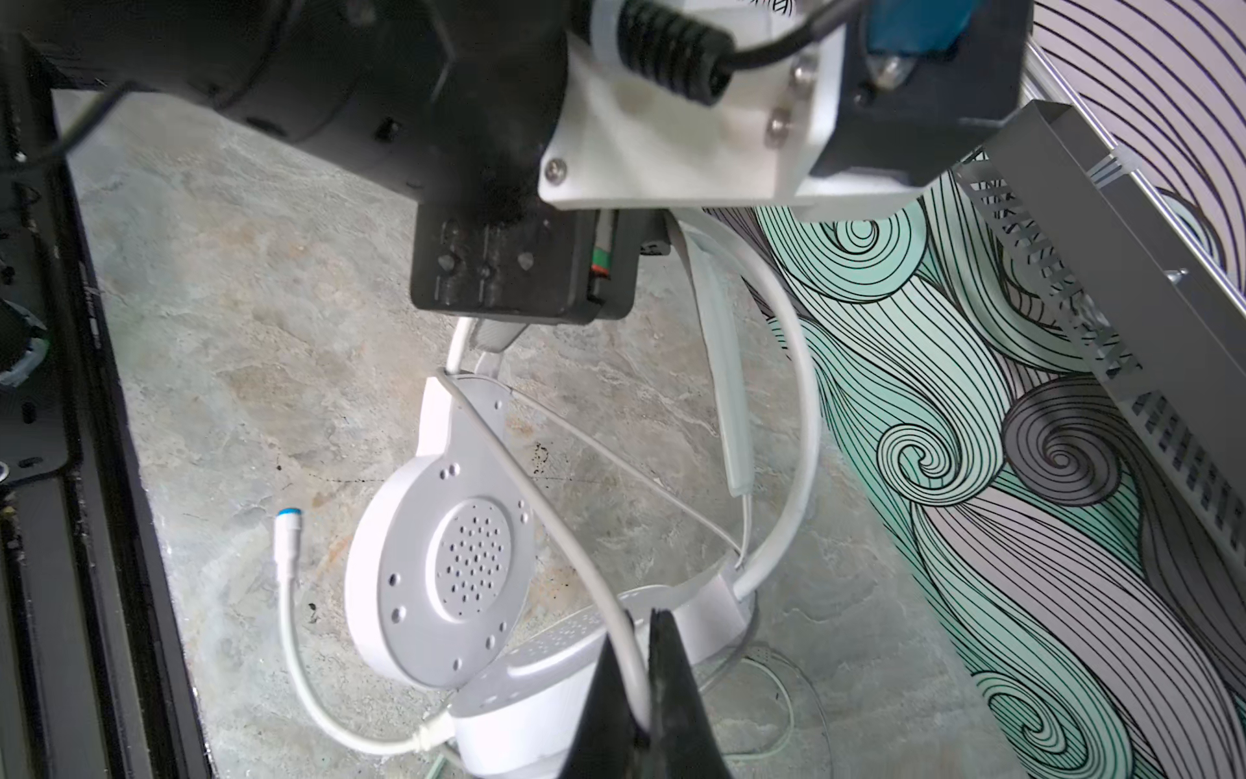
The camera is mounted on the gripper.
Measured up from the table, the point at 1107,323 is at 0.353 m.
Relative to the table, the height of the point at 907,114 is 0.425 m.
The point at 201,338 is 0.000 m above the table.
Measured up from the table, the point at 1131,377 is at 0.347 m.
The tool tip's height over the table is 0.354 m.
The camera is 0.452 m above the table.
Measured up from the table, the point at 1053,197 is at 0.371 m.
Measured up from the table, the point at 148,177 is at 0.000 m.
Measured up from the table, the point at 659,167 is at 0.392 m.
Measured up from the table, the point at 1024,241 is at 0.343 m.
